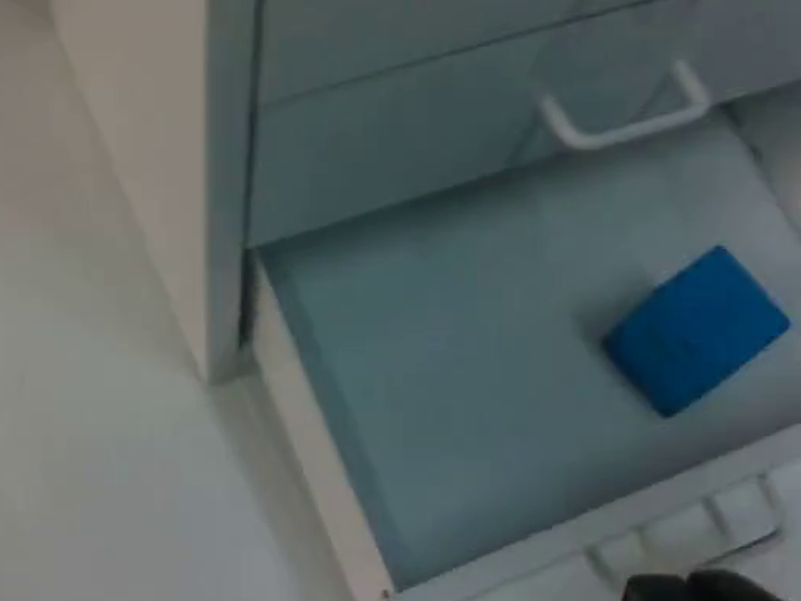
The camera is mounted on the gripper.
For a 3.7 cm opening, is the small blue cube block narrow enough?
Nope

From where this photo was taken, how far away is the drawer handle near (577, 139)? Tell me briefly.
It's roughly 38.4 cm from the lens.

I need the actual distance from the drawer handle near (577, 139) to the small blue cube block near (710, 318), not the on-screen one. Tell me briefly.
Close to 11.6 cm.

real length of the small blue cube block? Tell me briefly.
Estimated 7.2 cm.

